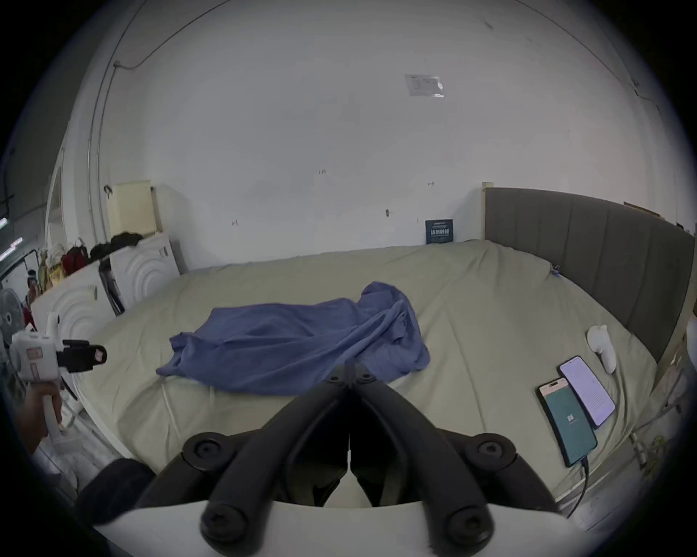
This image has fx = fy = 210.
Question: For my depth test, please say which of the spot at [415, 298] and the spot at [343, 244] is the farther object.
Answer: The spot at [343, 244]

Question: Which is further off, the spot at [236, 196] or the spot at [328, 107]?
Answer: The spot at [236, 196]

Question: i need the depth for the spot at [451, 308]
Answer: 18.8 in

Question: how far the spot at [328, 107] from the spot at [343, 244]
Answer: 33.6 in

